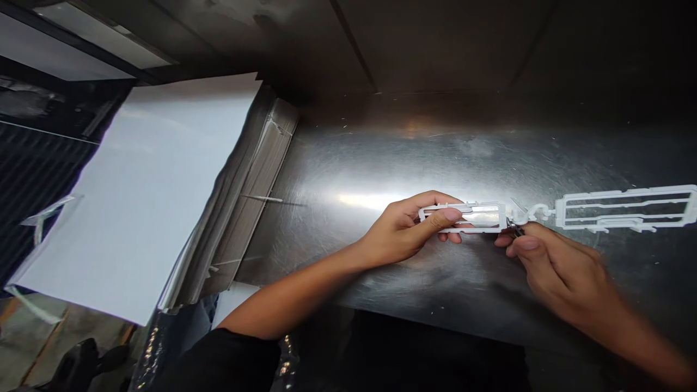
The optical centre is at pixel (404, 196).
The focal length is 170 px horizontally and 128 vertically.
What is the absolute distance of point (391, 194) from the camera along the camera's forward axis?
306 millimetres

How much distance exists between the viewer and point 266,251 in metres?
0.33

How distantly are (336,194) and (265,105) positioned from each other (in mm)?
254

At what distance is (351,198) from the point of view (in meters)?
0.32

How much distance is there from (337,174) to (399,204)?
20.7 cm

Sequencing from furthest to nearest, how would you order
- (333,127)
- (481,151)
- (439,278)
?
(333,127) > (481,151) > (439,278)

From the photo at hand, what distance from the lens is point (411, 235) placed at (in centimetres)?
17.5

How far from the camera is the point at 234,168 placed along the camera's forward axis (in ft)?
0.93

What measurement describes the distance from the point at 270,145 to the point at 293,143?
0.171 ft

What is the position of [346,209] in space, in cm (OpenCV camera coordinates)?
(-10.6, 3.2, 31.5)

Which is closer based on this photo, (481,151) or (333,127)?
(481,151)

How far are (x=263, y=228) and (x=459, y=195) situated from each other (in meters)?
0.38

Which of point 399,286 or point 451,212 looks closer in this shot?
point 451,212

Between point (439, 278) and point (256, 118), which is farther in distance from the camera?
point (256, 118)

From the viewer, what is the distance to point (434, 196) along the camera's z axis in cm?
18.4

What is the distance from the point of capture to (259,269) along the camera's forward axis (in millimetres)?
323

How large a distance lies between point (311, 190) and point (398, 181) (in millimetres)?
176

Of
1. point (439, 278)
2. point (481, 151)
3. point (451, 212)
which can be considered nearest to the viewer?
point (451, 212)

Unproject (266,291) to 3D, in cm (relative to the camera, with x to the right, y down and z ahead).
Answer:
(-18.7, 17.1, 23.4)

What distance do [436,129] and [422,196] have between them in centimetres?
22.4

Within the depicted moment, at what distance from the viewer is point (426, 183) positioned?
300 mm

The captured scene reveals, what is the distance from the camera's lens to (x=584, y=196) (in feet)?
0.49

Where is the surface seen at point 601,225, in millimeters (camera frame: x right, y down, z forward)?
(176, 35, 155)
